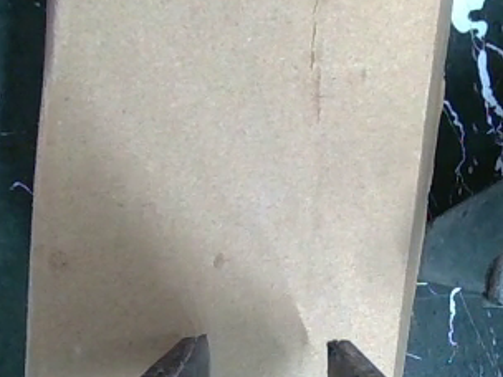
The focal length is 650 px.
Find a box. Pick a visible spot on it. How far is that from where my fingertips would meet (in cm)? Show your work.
Where the fingertips would meet: pixel (265, 356), depth: about 14.9 cm
Box: pixel (247, 19), depth: about 14.2 cm
Forward = object depth - fingertip depth = 14.2 - 14.9 = -0.7 cm
Right of the fingertips: about -0.4 cm
Down from the fingertips: about -7.5 cm
Straight-line distance = sqrt(forward^2 + right^2 + down^2) = sqrt((-0.7)^2 + (-0.4)^2 + (-7.5)^2) = 7.5 cm
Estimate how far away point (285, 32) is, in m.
0.146
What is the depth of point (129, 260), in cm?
14.3
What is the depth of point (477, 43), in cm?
23.2
